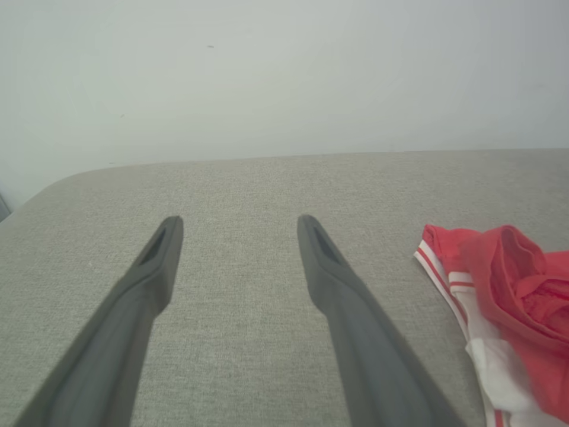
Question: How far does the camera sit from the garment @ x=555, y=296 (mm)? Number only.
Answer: 183

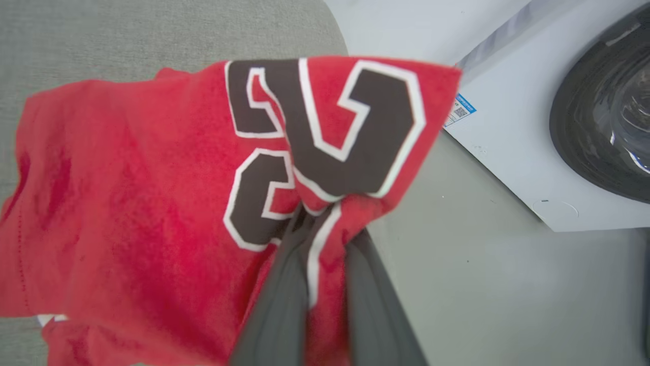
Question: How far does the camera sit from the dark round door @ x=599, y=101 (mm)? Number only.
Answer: 466

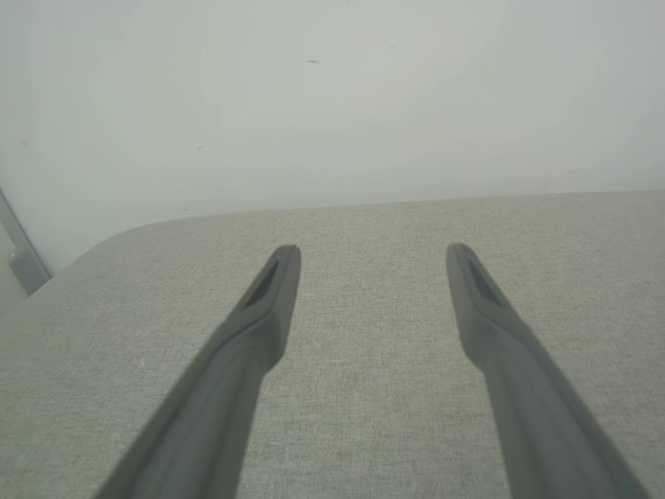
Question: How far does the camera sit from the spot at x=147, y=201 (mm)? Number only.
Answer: 714

